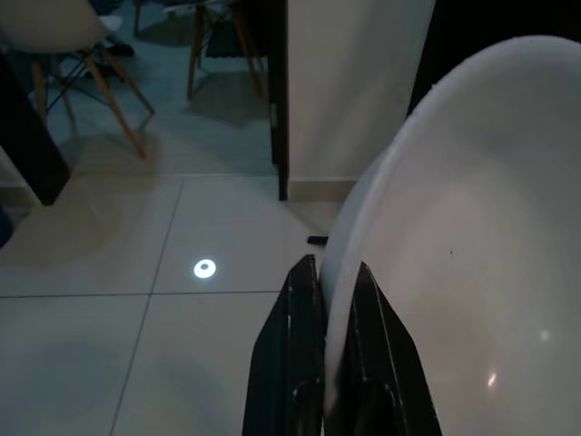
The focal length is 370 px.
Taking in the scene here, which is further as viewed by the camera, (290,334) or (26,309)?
(26,309)

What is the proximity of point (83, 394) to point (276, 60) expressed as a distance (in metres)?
0.91

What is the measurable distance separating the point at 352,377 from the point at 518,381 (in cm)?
9.0

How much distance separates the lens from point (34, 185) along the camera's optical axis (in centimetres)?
114.7

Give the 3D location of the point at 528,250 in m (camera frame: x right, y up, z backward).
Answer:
(0.078, -0.010, -0.121)

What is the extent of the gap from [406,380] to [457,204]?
7.2 centimetres

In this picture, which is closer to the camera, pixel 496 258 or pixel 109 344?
pixel 496 258

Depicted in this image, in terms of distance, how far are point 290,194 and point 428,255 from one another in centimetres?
108.5

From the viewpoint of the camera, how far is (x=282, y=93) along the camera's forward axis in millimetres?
938

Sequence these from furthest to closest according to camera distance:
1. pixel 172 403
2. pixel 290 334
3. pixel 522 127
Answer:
pixel 172 403
pixel 522 127
pixel 290 334

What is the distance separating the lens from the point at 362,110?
0.97 m

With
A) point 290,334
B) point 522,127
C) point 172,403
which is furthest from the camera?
point 172,403

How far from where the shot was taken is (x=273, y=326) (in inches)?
2.93

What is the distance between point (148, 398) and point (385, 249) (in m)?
0.87

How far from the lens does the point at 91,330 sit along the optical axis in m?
0.91

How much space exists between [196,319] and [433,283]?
0.89 metres

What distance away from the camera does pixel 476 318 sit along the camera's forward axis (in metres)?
0.13

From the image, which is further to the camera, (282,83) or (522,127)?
(282,83)

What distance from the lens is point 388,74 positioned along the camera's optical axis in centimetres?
90.6

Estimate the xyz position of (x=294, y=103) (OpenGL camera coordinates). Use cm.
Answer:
(0.4, 30.1, -94.8)

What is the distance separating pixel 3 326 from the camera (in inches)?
35.76

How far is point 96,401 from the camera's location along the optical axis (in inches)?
31.93

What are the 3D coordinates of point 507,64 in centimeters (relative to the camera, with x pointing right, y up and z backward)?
(4.6, 3.3, -7.8)
